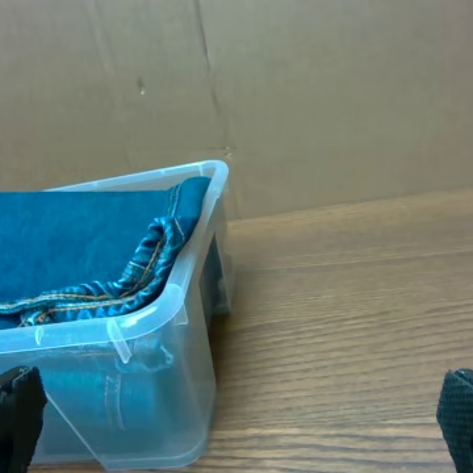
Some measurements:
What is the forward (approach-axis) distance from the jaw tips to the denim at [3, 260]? The denim at [3, 260]: 24.0 centimeters.
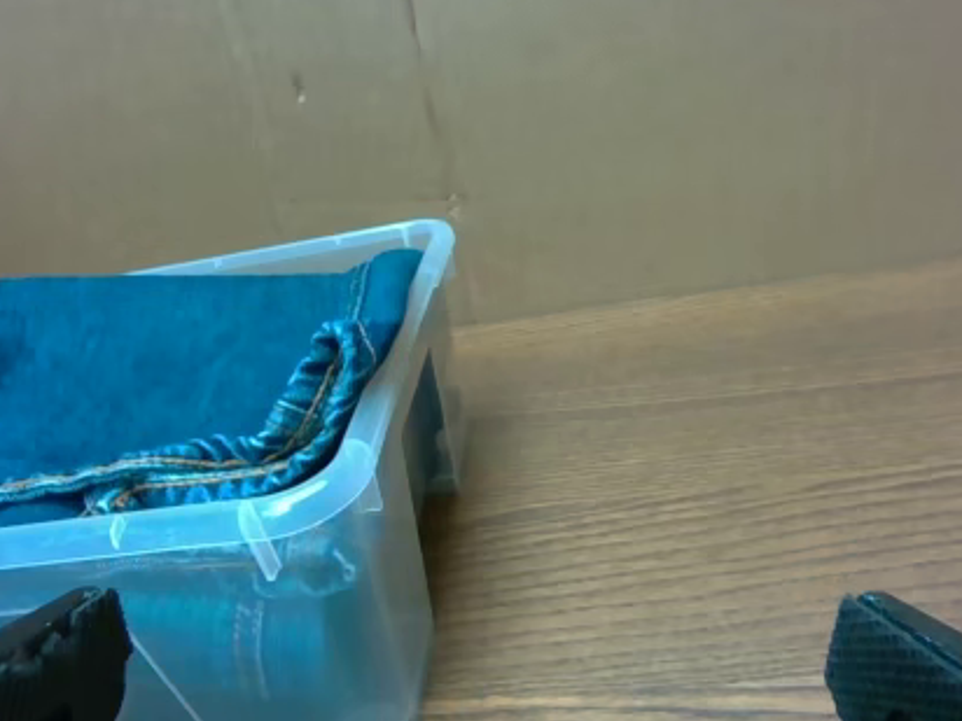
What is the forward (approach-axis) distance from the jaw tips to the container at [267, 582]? The container at [267, 582]: 11.4 centimeters.
